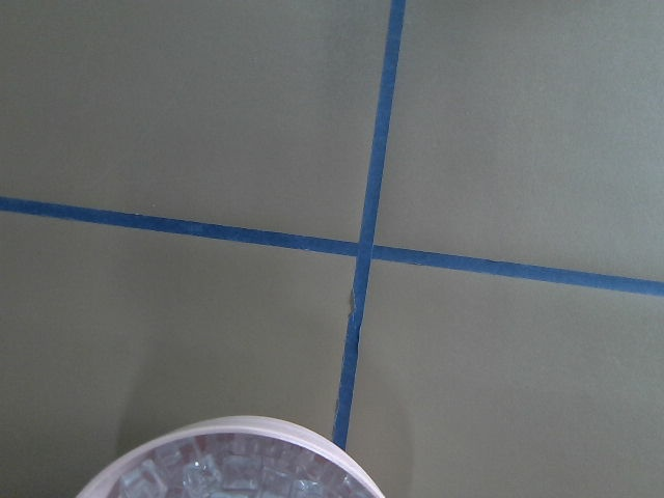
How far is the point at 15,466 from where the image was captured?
13.31 inches

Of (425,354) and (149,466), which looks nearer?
(149,466)

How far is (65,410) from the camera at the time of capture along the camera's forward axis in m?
0.339

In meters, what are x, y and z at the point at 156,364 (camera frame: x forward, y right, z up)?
(0.339, -0.125, -0.083)

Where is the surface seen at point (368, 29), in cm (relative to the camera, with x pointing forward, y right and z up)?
(34.2, 2.5, 15.5)

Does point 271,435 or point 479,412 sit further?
point 479,412

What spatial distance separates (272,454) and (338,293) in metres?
0.113

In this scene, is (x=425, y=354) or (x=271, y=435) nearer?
(x=271, y=435)

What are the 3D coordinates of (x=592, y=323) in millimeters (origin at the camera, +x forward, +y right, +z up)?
(340, 184, -54)

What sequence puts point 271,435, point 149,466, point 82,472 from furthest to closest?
1. point 82,472
2. point 149,466
3. point 271,435

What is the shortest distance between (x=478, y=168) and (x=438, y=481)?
0.733 ft

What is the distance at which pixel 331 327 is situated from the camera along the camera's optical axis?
1.114 feet

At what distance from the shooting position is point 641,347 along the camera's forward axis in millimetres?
340

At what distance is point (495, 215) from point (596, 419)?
0.162 m

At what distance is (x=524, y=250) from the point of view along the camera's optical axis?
340mm

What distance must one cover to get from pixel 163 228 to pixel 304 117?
0.127 metres

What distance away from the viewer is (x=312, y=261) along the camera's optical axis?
340mm

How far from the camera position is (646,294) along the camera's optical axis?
0.340m

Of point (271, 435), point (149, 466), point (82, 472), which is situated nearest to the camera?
point (271, 435)

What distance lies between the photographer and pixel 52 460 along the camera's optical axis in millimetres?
338

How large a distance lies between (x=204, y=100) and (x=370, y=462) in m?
0.282

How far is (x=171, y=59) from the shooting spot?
34.2cm

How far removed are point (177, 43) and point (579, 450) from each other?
407mm
